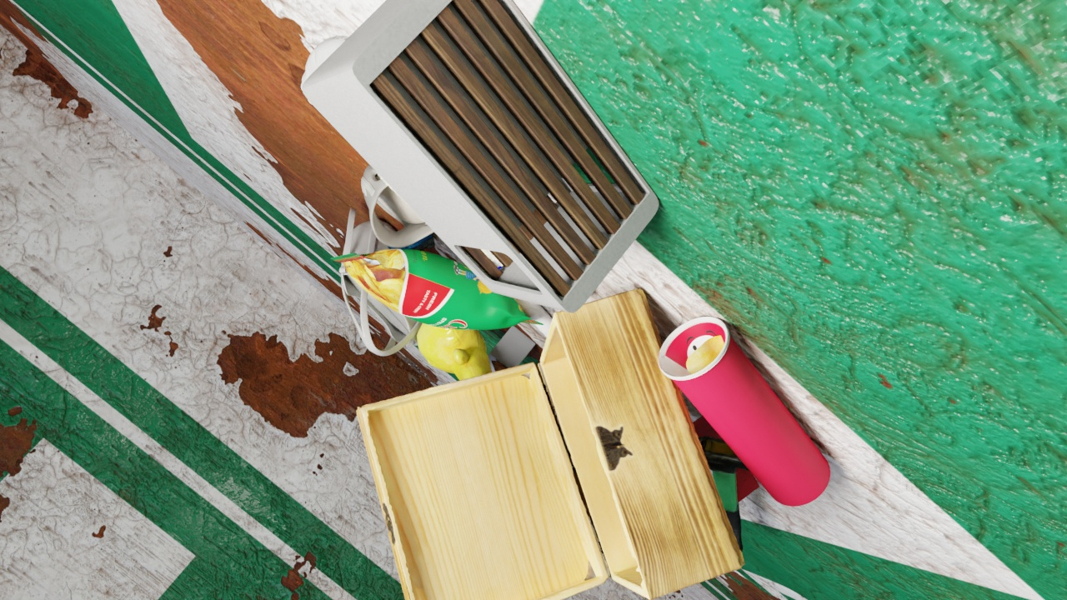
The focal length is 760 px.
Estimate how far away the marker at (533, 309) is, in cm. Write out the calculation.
Edge pixels: (506, 266), (548, 330)
Physical size parallel to the image plane ≈ 10.2 cm
Size in pixels = √((548 - 506)² + (330 - 266)²) = 77 px
Distance from the camera = focal length × physical size / size in pixels = 760 × 10.2 / 77 = 100.7 cm
